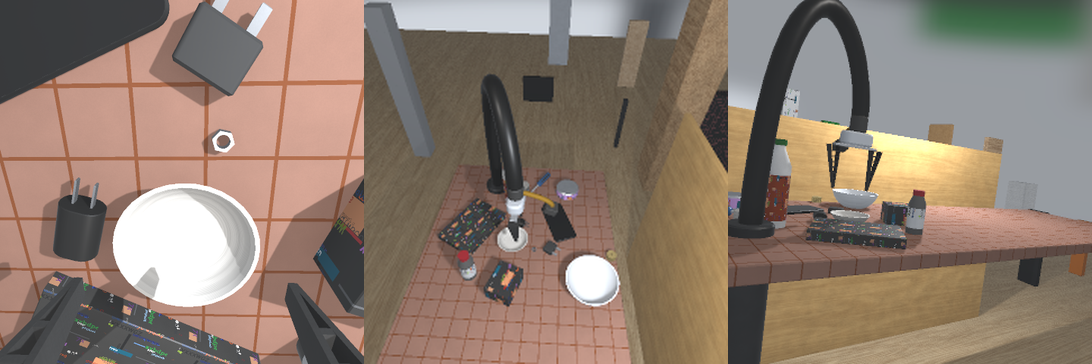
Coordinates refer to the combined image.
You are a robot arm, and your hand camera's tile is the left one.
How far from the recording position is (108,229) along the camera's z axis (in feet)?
0.692

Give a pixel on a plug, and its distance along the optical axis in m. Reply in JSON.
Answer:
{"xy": [220, 45], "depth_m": 0.145}

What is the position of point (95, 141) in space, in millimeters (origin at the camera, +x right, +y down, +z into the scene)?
(-58, -27, 185)

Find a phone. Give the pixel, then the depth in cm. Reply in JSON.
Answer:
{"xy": [29, 44], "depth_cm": 15.7}

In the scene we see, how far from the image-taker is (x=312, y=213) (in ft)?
0.649

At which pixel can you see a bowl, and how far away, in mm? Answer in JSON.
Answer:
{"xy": [185, 245], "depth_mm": 208}

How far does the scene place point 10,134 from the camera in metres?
0.186

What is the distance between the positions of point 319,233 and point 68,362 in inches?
9.20

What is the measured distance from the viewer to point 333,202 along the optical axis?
0.194 metres

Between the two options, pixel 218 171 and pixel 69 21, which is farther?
pixel 218 171

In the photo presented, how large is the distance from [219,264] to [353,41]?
0.168m

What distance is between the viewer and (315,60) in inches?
6.33

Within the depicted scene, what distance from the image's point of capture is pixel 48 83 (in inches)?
6.80

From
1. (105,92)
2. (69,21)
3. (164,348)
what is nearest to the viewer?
(69,21)

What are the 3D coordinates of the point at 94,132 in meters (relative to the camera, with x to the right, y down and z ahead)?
(-0.058, -0.033, 0.183)

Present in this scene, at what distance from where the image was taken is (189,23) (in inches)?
5.63

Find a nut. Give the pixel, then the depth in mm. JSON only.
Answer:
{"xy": [225, 147], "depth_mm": 178}

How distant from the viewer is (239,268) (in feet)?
0.653

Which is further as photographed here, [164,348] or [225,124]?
[164,348]

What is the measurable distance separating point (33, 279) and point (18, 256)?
0.081ft

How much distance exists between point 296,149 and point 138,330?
0.182m

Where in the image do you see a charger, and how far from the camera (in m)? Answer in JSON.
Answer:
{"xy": [79, 225], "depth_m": 0.182}
